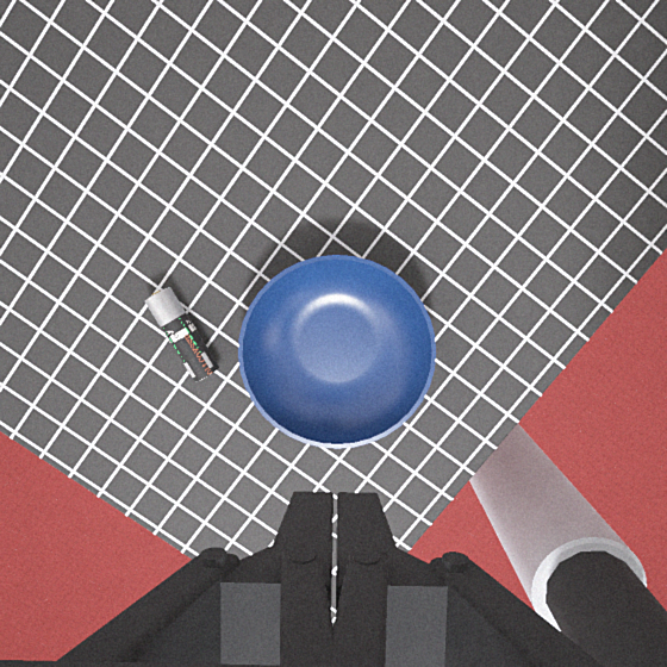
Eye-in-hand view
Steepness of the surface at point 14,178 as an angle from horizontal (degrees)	0
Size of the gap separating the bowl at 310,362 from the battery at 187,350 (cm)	2.7
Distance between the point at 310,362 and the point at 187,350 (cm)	9.1
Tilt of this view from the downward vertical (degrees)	11
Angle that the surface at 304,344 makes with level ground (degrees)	0
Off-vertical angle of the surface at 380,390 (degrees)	55
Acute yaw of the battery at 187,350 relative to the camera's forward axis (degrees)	32
